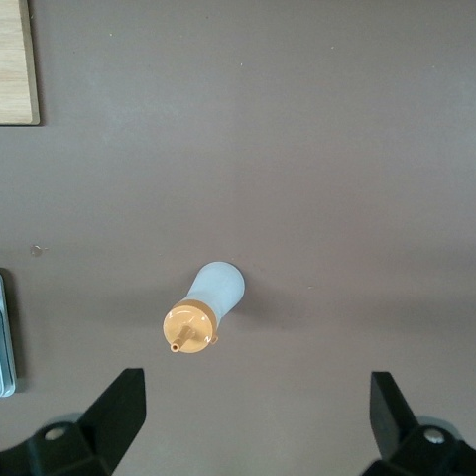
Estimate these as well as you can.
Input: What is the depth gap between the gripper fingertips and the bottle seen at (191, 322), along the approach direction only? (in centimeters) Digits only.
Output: 22.5
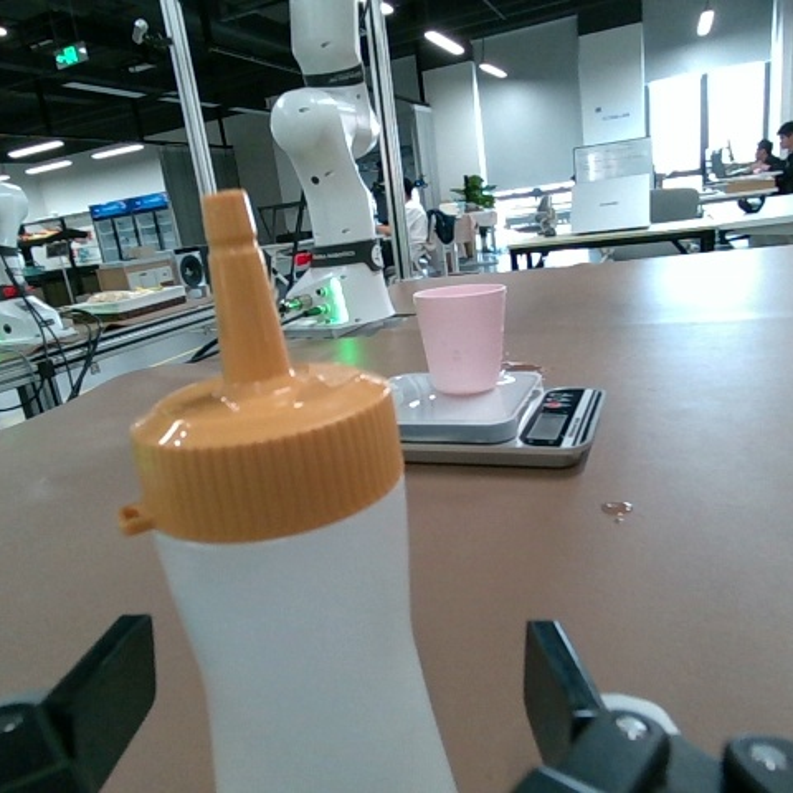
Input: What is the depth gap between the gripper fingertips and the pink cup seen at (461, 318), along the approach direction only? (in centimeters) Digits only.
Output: 34.6
